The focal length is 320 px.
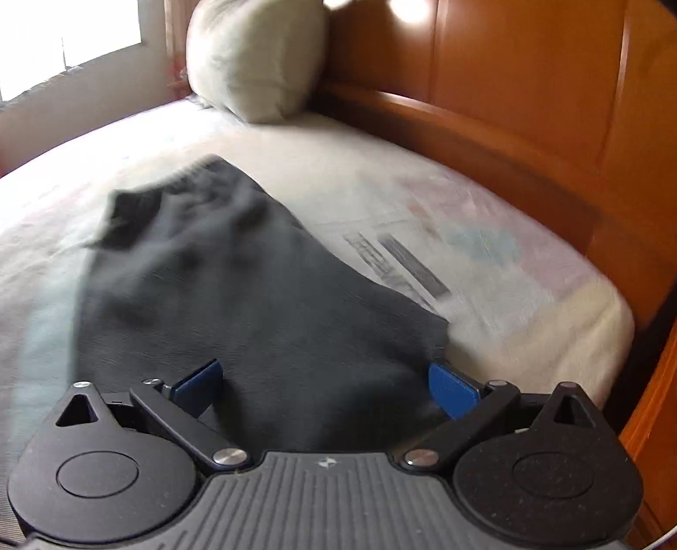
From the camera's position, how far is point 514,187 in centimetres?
29.6

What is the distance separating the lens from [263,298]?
17.3cm

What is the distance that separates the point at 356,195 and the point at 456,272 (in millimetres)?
131

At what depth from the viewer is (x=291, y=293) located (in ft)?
0.570

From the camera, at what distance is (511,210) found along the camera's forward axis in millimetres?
299

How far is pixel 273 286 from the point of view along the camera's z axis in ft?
0.587

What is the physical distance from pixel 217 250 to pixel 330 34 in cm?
57.4

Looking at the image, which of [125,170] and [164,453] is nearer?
[164,453]

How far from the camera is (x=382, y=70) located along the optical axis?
42.3 cm

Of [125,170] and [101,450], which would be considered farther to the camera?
[125,170]

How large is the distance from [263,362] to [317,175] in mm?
245

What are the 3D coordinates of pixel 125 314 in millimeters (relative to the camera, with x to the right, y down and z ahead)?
(-124, 22, 159)

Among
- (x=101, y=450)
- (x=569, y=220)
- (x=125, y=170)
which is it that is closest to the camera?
(x=101, y=450)

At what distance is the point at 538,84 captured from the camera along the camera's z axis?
21.8cm

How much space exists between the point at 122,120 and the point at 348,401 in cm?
136.7

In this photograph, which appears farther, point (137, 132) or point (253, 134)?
point (137, 132)

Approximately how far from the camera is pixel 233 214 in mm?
234

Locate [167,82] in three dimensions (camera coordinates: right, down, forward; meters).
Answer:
(-1.237, -1.431, 1.825)

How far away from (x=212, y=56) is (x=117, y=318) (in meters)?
0.662

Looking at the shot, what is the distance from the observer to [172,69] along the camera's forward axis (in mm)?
1731

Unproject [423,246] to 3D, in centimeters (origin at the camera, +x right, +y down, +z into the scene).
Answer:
(6.6, -2.3, 24.5)

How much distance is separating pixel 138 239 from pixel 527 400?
0.902 ft

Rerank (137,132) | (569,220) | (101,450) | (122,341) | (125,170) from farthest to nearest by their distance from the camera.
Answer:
(137,132) → (125,170) → (569,220) → (122,341) → (101,450)
